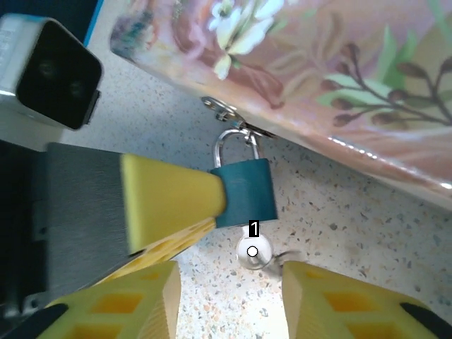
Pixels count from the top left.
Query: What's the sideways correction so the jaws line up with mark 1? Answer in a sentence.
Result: The left/right gap between the gripper fingers and mark 1 measures 0.8 centimeters to the right.
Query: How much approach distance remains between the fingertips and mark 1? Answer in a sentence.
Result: The forward distance from the fingertips along the gripper's axis to mark 1 is 1.4 centimeters.
